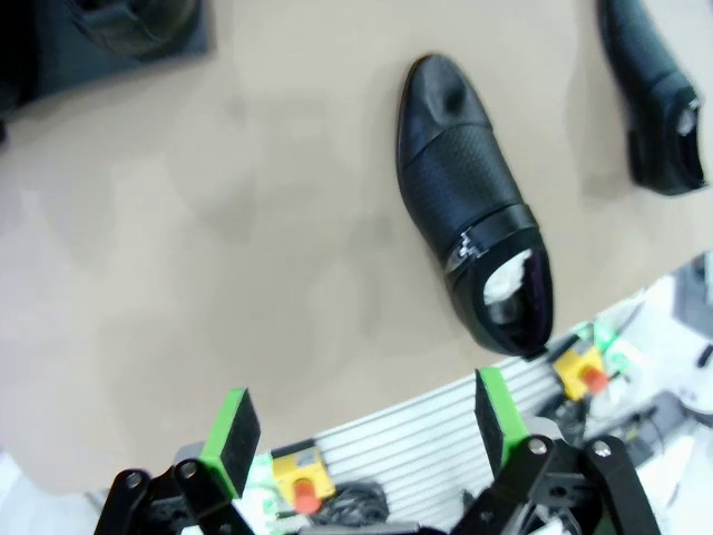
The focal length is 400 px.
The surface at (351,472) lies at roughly 62.0 cm from the camera.
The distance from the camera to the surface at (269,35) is 28.9 cm.
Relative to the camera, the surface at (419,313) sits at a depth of 39.8 cm.
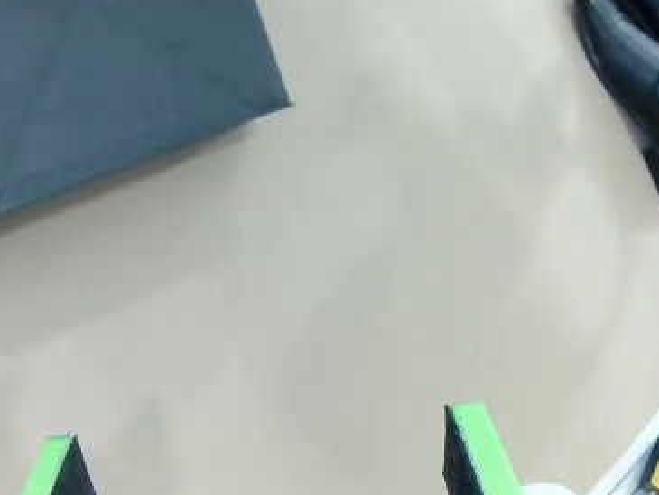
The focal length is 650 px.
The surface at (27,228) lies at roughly 36.2 cm from the camera.
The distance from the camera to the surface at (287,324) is 42.5 cm.
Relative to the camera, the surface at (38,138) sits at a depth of 31.1 cm.
